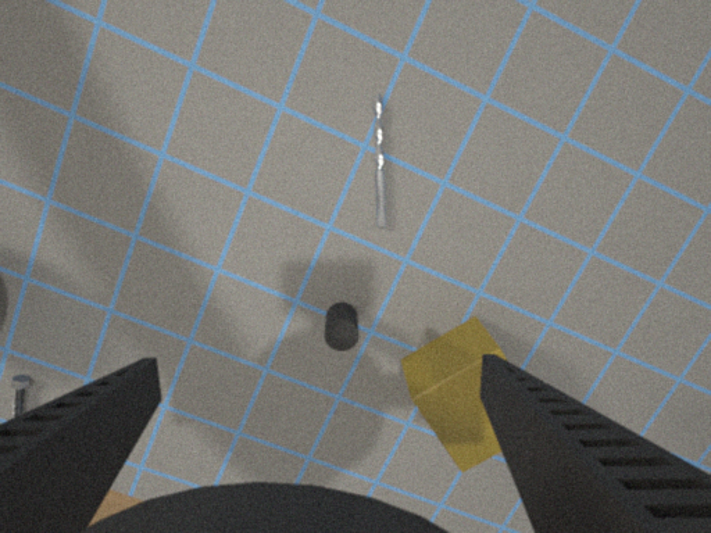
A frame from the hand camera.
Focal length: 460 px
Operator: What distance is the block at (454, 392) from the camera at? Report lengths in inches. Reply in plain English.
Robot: Approximately 8.5 inches.
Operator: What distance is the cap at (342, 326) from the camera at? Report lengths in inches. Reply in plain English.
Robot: Approximately 8.8 inches.
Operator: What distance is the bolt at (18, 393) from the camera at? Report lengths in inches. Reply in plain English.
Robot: Approximately 9.8 inches.
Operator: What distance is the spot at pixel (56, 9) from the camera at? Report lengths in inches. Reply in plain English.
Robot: Approximately 8.1 inches.
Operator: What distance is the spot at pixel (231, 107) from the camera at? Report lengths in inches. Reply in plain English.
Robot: Approximately 8.6 inches.
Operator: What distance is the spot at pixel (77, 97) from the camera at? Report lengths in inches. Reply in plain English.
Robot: Approximately 8.5 inches.
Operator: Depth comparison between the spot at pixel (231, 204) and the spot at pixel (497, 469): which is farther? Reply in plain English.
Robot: My answer is the spot at pixel (497, 469).
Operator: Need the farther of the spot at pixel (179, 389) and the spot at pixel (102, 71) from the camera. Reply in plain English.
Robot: Probably the spot at pixel (179, 389).
